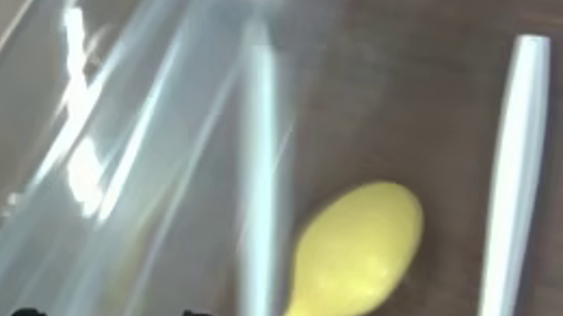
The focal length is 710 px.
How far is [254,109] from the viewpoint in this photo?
28.2 cm

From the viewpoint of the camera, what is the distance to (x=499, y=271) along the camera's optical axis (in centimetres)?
24.1

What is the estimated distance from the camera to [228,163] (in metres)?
0.281

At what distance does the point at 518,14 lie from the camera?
0.881 feet

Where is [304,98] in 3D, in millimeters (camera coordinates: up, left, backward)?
(23, -7, -279)

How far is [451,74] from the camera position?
27.0 cm

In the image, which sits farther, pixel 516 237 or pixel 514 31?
pixel 514 31

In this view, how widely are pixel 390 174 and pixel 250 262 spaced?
6.0 cm

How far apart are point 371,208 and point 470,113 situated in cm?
4.8

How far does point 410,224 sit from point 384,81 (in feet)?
0.173

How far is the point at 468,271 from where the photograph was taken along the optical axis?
0.257m

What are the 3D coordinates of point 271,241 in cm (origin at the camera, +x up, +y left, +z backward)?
(-3.1, 0.5, -27.2)

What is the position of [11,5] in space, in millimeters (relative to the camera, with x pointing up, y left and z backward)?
(72, 126, -311)

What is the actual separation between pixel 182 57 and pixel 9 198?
125mm

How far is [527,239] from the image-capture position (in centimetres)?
25.5

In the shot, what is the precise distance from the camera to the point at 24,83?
30.9 cm

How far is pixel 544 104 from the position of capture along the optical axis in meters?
0.257

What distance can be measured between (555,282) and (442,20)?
0.095 m

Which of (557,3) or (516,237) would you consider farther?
(557,3)
